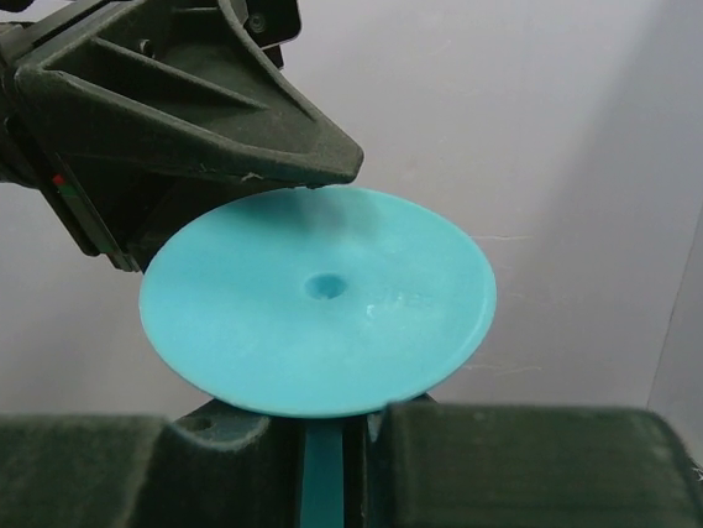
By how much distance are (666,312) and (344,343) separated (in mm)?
793

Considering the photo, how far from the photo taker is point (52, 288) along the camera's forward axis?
1.773ft

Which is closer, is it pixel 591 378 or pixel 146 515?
pixel 146 515

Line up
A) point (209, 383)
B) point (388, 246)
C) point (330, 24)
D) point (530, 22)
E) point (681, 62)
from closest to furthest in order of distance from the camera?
point (209, 383) → point (388, 246) → point (330, 24) → point (530, 22) → point (681, 62)

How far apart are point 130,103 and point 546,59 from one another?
0.545 meters

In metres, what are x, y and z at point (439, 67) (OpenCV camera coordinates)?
(0.096, -0.214, 0.531)

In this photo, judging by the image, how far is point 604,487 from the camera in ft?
0.099

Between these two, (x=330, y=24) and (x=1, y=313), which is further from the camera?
(x=1, y=313)

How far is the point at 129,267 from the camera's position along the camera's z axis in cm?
16.1

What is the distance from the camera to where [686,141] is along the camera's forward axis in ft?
2.029

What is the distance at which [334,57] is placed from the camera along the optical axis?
50.9cm

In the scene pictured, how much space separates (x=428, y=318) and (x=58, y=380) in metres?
0.622

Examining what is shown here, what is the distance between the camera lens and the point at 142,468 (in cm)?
3.1

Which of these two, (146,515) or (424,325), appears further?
(424,325)

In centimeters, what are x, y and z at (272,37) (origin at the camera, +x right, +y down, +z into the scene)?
(-3.8, -10.7, 23.3)

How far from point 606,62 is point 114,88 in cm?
59.1

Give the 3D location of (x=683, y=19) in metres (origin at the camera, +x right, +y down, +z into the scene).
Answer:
(0.385, -0.283, 0.560)

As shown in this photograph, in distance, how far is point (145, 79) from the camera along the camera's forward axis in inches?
5.12

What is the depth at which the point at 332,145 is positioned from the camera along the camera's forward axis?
124mm

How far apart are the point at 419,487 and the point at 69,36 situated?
14.5 cm

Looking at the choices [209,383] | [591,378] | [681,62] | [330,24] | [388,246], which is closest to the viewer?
[209,383]

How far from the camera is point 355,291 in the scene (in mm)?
102

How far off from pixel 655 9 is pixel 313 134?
60.8 cm
